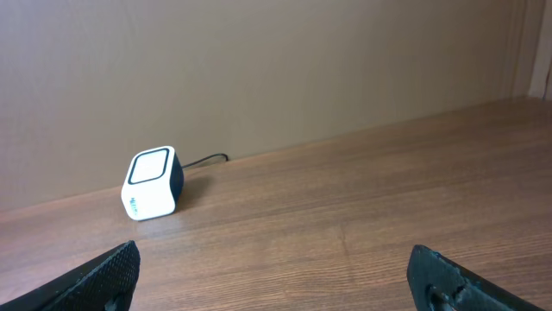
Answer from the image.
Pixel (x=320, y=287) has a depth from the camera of 0.29 meters.
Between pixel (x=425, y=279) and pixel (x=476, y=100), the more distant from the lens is pixel (x=476, y=100).
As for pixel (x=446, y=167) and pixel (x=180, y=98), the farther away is pixel (x=180, y=98).
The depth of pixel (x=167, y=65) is 0.55 meters.
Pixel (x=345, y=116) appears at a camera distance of 0.61 meters.
